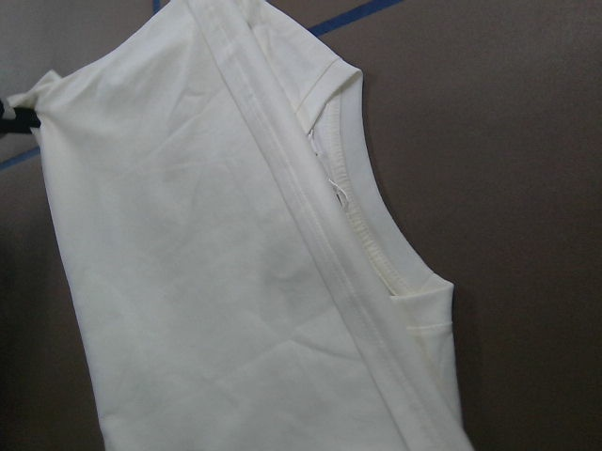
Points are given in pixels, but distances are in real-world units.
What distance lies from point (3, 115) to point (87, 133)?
103 mm

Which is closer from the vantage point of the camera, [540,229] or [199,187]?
[540,229]

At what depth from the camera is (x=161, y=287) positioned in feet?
1.232

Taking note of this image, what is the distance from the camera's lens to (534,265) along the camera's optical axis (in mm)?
245

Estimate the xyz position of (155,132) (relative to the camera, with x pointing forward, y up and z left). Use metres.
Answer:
(0.394, 0.083, 0.133)

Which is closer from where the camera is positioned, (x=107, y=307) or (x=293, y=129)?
(x=293, y=129)

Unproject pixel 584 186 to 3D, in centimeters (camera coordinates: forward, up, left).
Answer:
(23.8, 2.1, -15.5)

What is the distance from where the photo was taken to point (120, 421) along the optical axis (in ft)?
1.209

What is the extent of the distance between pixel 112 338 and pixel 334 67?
298 millimetres

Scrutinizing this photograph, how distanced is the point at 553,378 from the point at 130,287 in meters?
0.331

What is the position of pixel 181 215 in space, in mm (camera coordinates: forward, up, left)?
(372, 7, 104)

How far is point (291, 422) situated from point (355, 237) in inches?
5.33

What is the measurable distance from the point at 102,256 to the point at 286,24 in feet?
0.875

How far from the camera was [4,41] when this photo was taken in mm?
569

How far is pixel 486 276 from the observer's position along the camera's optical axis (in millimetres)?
257

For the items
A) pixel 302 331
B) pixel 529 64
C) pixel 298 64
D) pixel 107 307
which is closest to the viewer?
pixel 529 64

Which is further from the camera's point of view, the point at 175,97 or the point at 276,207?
the point at 175,97

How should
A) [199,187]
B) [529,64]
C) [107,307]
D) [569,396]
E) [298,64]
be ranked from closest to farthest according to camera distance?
[569,396]
[529,64]
[298,64]
[199,187]
[107,307]

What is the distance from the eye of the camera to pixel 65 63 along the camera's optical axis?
493 mm

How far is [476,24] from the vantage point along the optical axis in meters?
0.278

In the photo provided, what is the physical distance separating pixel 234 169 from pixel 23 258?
30.1cm

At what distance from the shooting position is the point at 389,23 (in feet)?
1.005

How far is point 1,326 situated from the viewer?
0.490 meters
